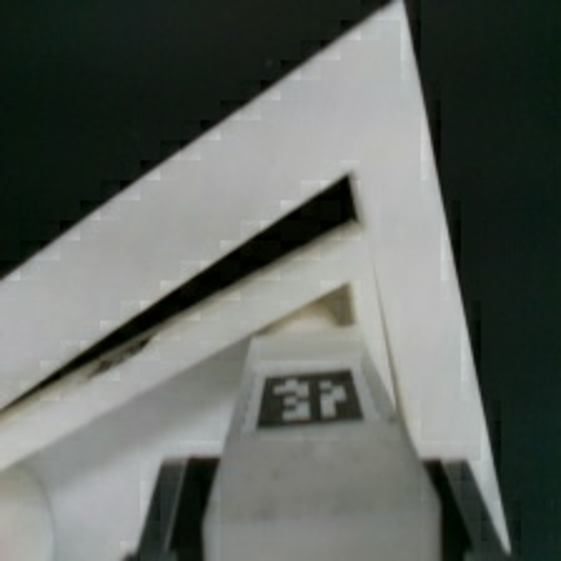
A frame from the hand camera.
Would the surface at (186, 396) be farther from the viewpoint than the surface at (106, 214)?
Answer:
Yes
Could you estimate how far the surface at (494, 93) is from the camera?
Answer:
13.1 centimetres
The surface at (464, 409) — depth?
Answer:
11.2 centimetres
